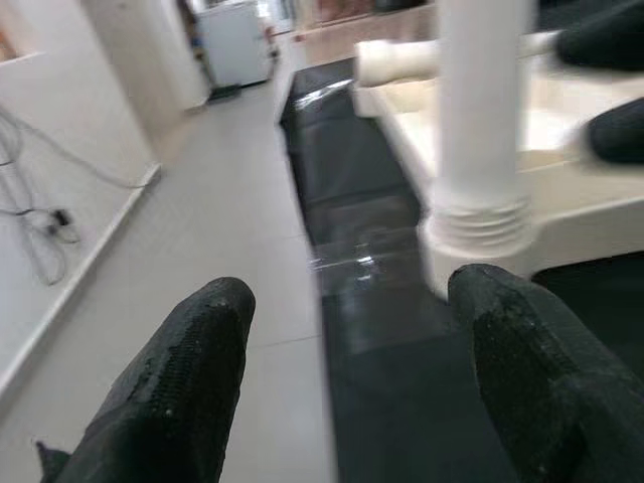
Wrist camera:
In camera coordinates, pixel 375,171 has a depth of 39.7cm.
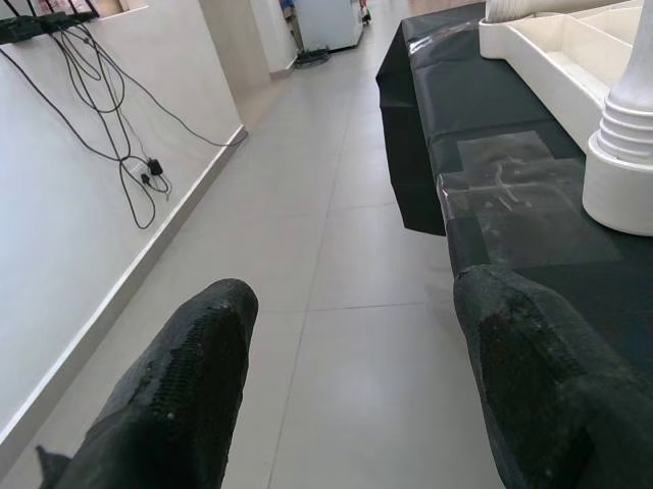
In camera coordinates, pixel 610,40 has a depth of 34.1cm.
